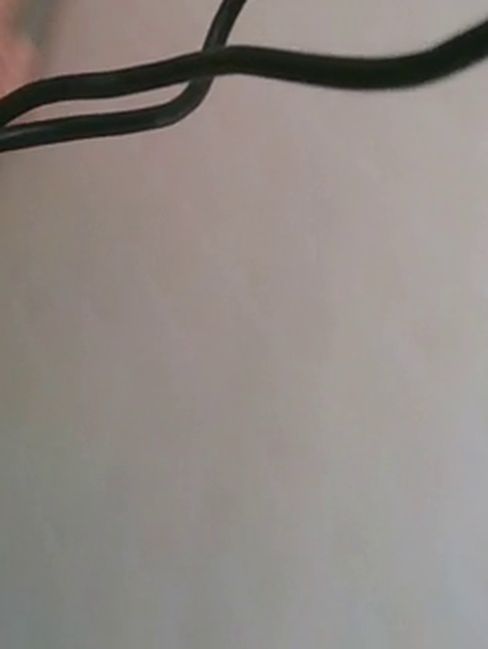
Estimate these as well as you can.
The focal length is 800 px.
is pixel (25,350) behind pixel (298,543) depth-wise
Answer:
yes
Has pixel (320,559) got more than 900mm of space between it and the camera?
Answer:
no
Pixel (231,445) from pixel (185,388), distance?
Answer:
45mm
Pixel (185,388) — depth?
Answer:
460mm
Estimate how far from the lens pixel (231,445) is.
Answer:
436mm
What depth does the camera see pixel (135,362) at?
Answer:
483mm
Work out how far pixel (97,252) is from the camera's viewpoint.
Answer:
522mm
